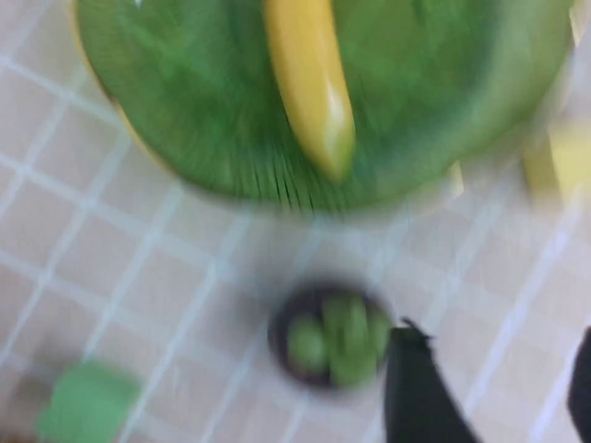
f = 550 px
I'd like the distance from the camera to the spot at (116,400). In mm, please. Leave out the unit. 281
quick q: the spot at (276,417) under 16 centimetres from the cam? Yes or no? no
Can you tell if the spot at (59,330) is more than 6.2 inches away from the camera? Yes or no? yes
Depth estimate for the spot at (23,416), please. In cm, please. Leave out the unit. 30.0
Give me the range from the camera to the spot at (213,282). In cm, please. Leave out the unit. 30.4
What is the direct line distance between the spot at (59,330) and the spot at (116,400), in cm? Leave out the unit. 5.4
